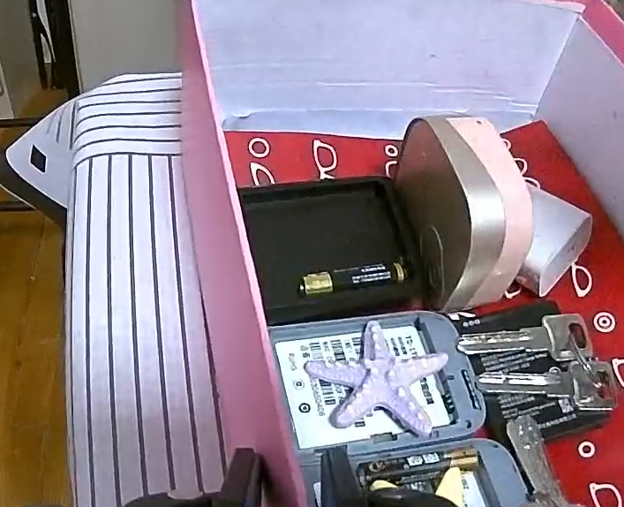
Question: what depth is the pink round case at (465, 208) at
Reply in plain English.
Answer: Looks like 239 millimetres.

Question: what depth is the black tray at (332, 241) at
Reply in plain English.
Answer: Looks like 285 millimetres.

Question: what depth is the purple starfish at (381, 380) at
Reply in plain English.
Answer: Looks like 239 millimetres.

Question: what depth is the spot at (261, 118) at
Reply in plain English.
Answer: Looks like 323 millimetres.

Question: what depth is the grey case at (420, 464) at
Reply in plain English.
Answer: Looks like 222 millimetres.

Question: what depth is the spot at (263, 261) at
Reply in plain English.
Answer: Looks like 274 millimetres.

